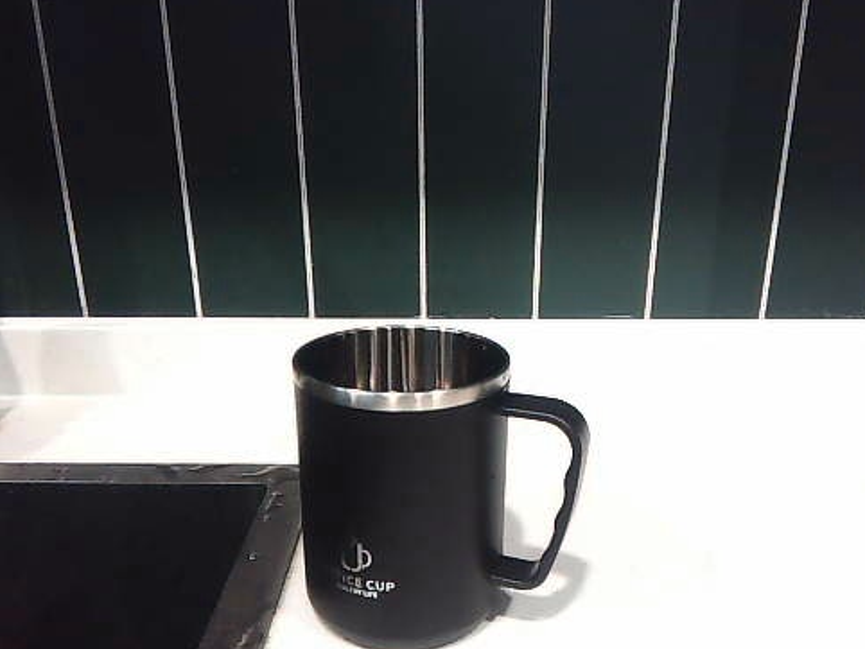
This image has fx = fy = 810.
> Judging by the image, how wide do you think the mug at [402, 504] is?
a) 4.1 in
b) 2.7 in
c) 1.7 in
a) 4.1 in
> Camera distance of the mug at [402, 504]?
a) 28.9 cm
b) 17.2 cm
a) 28.9 cm
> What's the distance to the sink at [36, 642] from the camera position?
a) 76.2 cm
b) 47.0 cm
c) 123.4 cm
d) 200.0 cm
b) 47.0 cm
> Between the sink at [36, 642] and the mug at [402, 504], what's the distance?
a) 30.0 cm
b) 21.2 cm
a) 30.0 cm
